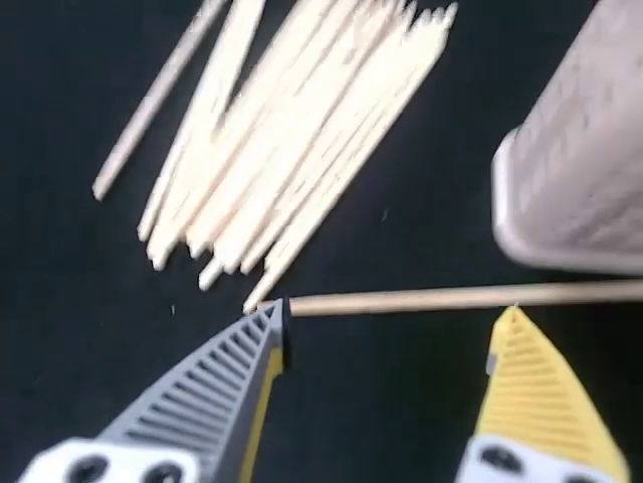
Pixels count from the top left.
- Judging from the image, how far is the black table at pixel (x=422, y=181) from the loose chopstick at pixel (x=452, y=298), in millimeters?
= 59
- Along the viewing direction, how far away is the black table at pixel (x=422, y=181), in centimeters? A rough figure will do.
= 23
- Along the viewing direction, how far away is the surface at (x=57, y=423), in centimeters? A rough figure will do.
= 21
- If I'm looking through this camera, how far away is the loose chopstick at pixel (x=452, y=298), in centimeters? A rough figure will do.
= 21
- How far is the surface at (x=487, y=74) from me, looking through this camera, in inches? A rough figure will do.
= 10
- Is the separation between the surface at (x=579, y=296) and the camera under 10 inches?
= Yep
